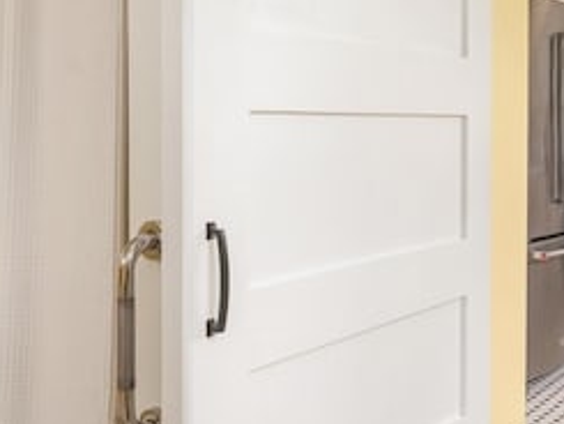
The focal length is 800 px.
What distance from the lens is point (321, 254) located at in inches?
51.5

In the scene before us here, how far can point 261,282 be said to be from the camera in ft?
3.87

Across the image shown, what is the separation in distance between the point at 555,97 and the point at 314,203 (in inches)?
109

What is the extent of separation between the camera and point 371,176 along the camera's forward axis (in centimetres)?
142

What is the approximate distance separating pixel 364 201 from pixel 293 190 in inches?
8.4

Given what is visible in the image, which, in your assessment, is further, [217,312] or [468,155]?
[468,155]

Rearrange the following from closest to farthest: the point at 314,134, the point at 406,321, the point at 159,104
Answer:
the point at 159,104, the point at 314,134, the point at 406,321

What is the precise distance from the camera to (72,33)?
154 centimetres

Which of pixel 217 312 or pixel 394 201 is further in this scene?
pixel 394 201

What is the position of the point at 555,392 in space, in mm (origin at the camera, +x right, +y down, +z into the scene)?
(1226, 800, 3870)

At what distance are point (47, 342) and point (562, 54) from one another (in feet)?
9.72

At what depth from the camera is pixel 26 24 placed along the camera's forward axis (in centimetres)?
158

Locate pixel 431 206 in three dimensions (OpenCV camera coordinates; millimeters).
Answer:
(290, -16, 1611)

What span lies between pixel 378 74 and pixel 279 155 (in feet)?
0.97

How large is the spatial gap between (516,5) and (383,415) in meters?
1.09

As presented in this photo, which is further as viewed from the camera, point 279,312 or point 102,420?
point 102,420

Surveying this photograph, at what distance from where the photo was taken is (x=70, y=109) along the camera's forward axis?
157 centimetres

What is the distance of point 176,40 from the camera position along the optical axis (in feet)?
3.32

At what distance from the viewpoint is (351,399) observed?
4.62 ft

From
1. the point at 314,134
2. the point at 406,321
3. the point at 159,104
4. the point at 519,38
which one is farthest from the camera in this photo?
the point at 519,38

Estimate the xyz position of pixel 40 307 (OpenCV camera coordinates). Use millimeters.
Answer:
(-497, 194, 1639)

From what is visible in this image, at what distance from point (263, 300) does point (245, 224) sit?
119 mm

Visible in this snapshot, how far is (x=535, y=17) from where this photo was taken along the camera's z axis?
11.5 ft
